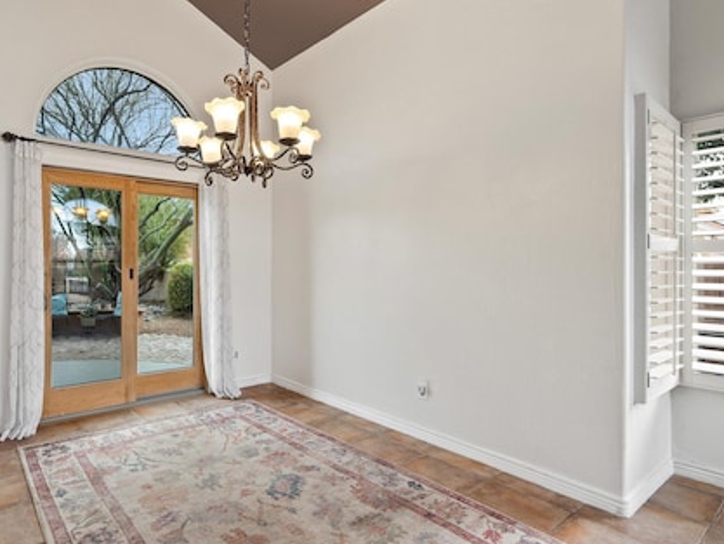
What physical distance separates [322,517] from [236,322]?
2.65m

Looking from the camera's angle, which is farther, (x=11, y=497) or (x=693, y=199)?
(x=693, y=199)

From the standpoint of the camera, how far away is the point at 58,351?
3.57 m

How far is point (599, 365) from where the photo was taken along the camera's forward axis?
2.83 meters

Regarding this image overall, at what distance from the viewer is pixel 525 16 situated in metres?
3.05

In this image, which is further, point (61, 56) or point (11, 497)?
point (61, 56)

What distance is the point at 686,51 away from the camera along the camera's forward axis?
327cm

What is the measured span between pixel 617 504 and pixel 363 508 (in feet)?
4.41

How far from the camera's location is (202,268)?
4428 millimetres

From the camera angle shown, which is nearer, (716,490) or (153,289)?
(716,490)

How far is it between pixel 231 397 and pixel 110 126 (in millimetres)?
2778

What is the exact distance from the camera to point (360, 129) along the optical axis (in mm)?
4051

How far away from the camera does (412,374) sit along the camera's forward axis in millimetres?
3713

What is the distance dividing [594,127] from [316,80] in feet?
8.60

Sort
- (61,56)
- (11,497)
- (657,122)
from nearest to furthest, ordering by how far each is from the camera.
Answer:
(11,497) < (657,122) < (61,56)

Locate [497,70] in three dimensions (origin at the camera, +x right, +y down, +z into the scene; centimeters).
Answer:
(85, -132, 318)

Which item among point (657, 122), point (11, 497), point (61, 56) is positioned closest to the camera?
point (11, 497)

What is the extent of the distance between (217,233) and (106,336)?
1381 mm

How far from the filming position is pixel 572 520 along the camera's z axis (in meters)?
2.68

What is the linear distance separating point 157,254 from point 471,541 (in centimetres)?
339

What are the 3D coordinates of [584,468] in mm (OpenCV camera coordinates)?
(1215, 1103, 2897)

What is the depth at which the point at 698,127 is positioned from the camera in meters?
3.21

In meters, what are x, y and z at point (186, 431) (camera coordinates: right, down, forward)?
(-1.38, 1.24, 3.47)
